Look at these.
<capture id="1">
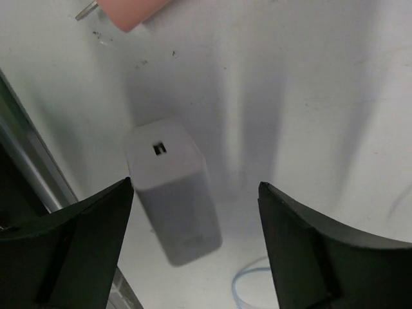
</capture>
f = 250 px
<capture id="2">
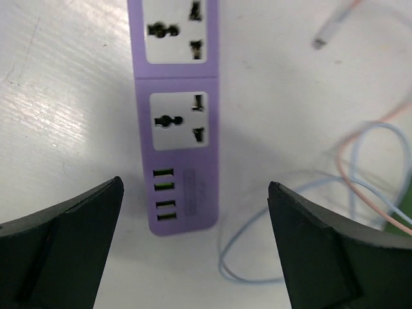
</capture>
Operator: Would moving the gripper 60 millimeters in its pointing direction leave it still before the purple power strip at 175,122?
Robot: no
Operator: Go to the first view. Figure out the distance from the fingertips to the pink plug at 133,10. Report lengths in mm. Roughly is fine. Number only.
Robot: 94
